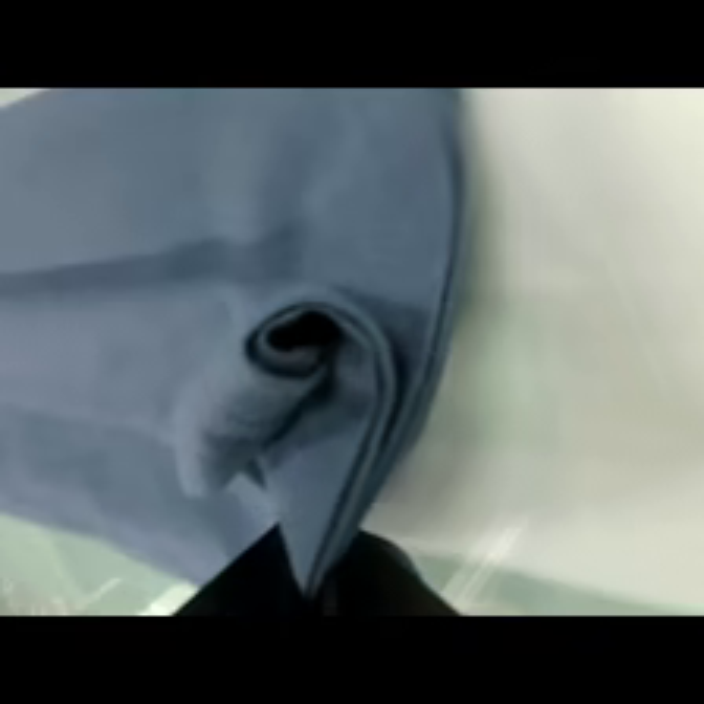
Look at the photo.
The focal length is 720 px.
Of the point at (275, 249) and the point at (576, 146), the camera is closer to the point at (576, 146).
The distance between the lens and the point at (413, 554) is twenty-two centimetres.
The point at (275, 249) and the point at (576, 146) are eight centimetres apart.
